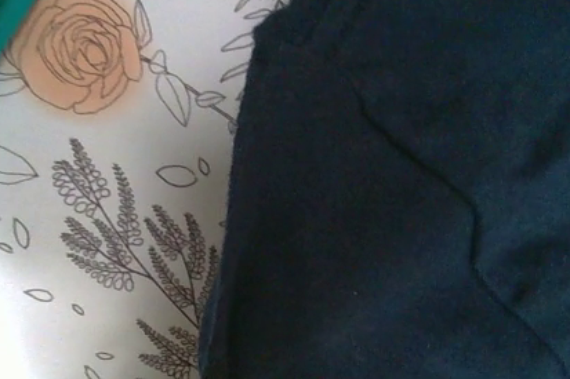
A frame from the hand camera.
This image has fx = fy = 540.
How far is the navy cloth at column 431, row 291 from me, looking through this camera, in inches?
4.6 inches
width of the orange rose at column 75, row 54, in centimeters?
2.4 centimeters
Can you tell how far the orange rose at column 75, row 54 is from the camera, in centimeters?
11.4 centimeters
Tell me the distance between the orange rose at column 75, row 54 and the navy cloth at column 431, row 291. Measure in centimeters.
9.2 centimeters
